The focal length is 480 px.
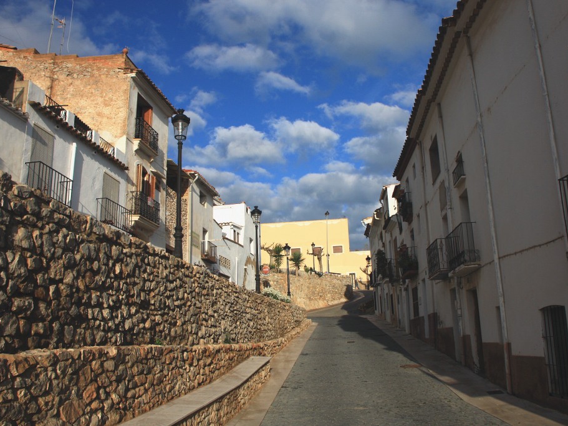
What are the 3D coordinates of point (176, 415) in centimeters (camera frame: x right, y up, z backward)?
(-151, -286, -684)

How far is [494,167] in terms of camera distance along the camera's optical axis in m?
11.4

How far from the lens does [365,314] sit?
42.9 m

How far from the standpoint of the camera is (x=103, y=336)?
22.5 ft

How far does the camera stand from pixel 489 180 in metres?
11.7

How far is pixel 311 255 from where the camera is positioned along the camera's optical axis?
67180 millimetres

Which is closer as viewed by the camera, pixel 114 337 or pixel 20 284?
pixel 20 284

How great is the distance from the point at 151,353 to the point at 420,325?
55.3ft

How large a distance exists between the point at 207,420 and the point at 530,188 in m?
7.48

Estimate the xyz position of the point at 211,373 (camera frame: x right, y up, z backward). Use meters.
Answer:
(-1.55, -3.45, -10.40)

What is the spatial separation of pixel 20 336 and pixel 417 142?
1781 cm

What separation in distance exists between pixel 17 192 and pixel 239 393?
6.62 m

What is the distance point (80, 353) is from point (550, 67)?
29.1 feet

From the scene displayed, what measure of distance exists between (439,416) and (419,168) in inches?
510

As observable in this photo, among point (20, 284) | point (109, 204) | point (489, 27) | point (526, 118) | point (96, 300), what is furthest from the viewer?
point (109, 204)

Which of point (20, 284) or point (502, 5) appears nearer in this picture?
point (20, 284)

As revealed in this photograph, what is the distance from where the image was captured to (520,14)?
977 cm

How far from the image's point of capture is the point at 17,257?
17.5ft

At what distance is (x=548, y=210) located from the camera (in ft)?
29.1

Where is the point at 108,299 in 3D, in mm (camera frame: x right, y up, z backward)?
(-2584, -1270, -7186)

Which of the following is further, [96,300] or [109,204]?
[109,204]

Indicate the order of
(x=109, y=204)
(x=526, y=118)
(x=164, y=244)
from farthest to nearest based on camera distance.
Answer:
1. (x=164, y=244)
2. (x=109, y=204)
3. (x=526, y=118)

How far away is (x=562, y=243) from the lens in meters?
8.39
